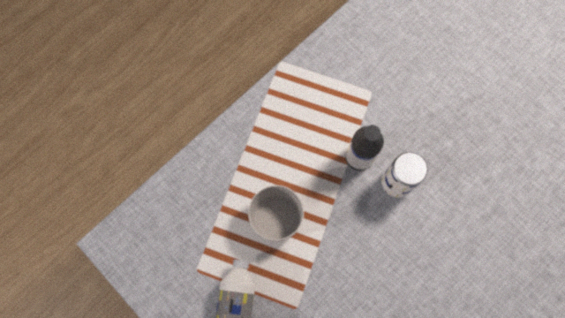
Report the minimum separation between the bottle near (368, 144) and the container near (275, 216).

Approximately 133 mm

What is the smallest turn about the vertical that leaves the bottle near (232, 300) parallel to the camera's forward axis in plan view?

Approximately 9 degrees

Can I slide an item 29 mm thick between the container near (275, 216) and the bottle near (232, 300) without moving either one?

Yes

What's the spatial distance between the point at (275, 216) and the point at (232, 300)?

Approximately 193 mm

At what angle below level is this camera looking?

Approximately 75 degrees

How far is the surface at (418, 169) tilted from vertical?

Approximately 90 degrees

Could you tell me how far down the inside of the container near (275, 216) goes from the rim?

Approximately 69 mm

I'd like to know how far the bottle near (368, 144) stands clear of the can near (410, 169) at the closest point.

Approximately 30 mm

